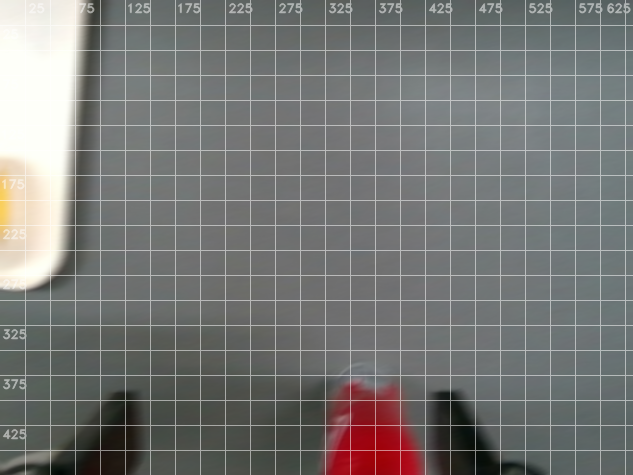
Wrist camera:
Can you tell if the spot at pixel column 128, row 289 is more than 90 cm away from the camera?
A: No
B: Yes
A: No
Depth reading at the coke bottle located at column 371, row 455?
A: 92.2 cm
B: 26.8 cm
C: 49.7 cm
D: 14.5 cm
B: 26.8 cm
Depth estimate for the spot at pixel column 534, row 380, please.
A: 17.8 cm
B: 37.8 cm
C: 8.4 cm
B: 37.8 cm
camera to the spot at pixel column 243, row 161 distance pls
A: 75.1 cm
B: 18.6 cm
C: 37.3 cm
C: 37.3 cm
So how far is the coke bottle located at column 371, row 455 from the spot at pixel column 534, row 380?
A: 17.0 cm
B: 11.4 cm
A: 17.0 cm
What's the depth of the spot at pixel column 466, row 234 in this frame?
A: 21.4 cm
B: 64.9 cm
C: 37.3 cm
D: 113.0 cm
C: 37.3 cm
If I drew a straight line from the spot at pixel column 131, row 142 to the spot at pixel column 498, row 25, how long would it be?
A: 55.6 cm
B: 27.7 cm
B: 27.7 cm
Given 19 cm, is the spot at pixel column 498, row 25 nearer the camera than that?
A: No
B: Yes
A: No
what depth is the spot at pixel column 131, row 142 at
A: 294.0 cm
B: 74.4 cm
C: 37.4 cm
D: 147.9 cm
C: 37.4 cm
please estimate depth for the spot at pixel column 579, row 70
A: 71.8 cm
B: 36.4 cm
B: 36.4 cm
